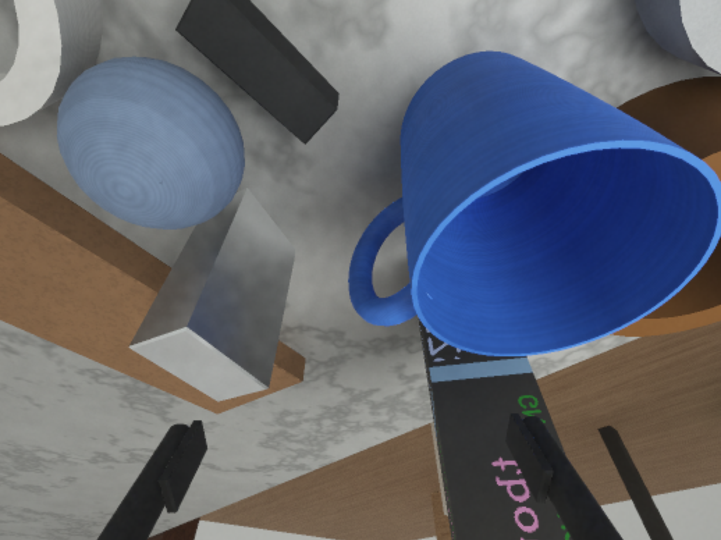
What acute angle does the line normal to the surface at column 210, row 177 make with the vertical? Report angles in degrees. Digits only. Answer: 52
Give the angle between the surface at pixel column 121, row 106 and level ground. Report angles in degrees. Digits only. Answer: 50
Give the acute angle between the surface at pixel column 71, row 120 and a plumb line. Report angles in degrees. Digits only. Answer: 42
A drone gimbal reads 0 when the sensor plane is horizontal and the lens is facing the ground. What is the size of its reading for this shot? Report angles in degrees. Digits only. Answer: 43
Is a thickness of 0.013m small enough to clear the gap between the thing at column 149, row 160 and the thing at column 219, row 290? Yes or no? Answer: No.
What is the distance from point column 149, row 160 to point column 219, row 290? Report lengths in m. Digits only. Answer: 0.047
